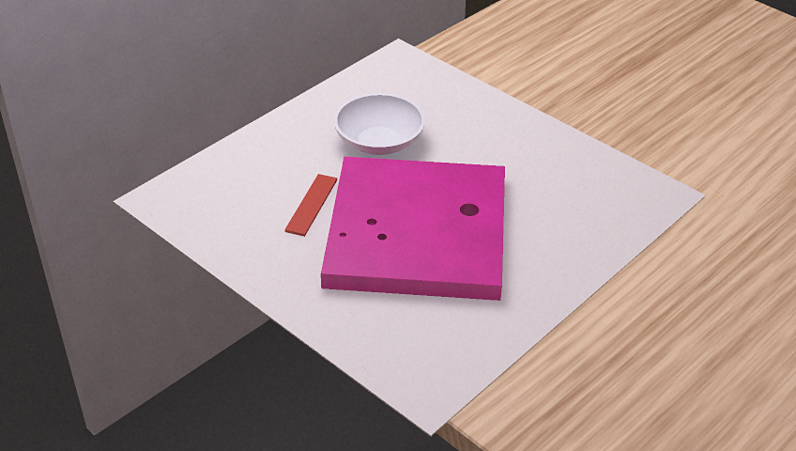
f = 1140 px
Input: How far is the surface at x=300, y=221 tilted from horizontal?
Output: 0 deg.
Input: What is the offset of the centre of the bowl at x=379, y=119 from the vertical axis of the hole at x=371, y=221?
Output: 0.155 meters.
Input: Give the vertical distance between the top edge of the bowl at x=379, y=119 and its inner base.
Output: 0.027 meters.
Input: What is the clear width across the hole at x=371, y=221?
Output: 0.010 meters.
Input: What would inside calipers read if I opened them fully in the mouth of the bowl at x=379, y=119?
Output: 0.090 meters.
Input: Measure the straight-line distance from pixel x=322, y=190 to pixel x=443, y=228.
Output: 0.144 meters.
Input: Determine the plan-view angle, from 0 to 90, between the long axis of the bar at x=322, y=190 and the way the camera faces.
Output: 17 deg.
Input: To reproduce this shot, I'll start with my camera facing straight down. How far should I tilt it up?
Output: 49 deg.
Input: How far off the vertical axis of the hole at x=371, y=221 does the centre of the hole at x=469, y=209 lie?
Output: 0.098 meters.
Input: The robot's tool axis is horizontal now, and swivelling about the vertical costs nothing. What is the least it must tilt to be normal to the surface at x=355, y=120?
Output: 48 deg.
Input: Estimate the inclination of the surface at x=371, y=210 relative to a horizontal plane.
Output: 0 deg.
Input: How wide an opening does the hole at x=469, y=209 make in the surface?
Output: 0.019 meters.
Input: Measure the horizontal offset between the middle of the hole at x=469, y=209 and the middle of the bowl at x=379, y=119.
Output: 0.163 meters.
